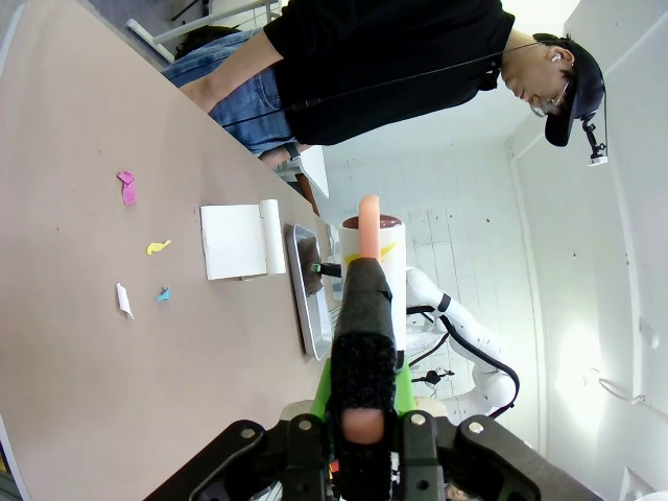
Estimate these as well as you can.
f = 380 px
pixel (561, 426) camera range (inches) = 119.3
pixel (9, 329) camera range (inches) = 7.1
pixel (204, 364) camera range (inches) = 17.5
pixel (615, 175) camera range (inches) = 77.9
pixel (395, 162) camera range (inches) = 170.0
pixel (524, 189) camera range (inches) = 145.2
